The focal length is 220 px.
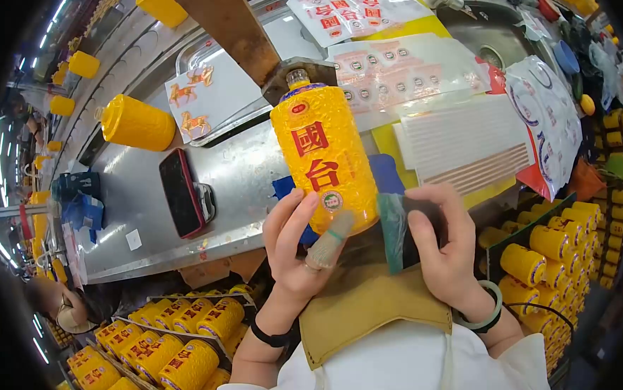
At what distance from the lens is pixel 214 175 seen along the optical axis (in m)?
0.37

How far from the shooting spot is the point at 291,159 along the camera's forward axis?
221 mm

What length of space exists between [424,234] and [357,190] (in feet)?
0.26

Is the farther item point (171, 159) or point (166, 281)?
point (166, 281)

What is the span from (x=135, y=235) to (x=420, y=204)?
62.6 cm

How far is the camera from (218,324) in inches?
17.64

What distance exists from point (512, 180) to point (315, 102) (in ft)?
1.22

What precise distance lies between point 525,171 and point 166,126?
71.4cm

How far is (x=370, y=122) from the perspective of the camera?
0.984 feet

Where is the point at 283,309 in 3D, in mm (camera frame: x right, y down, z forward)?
(-40, 161, 274)

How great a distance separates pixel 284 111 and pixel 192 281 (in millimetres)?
734

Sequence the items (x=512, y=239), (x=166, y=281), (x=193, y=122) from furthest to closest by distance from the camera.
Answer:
(x=166, y=281)
(x=512, y=239)
(x=193, y=122)

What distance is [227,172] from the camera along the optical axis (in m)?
0.36

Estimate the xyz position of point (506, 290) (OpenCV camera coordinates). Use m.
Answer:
(0.530, 0.271, 0.372)

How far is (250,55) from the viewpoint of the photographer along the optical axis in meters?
0.18

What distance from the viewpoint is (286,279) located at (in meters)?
0.21

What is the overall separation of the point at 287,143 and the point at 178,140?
31.7 cm

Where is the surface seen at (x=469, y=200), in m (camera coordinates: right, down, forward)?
(0.266, 0.012, 0.298)

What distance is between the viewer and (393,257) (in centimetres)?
21.6

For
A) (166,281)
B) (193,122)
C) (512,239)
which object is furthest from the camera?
(166,281)

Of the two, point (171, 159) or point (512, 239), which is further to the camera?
point (512, 239)

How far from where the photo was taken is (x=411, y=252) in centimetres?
21.2

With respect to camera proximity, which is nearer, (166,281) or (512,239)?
(512,239)
